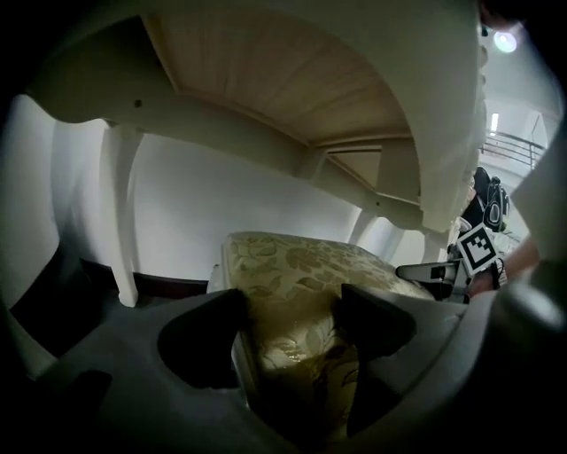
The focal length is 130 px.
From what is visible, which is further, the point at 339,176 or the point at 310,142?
the point at 339,176

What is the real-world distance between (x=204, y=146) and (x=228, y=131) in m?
0.075

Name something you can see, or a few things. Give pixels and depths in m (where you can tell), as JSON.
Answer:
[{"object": "white wall", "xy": [231, 199], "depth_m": 0.386}, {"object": "white desk leg", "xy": [120, 213]}, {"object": "stool", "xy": [301, 265]}]

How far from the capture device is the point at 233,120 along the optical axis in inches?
11.48

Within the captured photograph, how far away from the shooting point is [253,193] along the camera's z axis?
1.342ft

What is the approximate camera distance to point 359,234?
62.6 centimetres

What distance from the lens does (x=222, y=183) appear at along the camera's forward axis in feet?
1.169

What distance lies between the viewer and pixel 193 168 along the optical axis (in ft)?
0.996

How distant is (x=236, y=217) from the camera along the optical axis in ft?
1.351

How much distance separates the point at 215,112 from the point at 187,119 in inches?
2.96

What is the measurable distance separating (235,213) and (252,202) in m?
0.063

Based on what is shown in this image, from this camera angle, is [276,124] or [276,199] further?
[276,199]

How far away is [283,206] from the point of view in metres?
0.472

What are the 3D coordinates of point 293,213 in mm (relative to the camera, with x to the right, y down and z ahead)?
(25, -41, 500)

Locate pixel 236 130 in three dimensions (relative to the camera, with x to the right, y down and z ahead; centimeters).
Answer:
(-13.7, -25.2, 30.7)

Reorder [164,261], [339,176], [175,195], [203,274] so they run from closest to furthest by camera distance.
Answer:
[175,195], [164,261], [203,274], [339,176]

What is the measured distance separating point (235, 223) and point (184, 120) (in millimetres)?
330

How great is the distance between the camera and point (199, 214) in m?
0.356
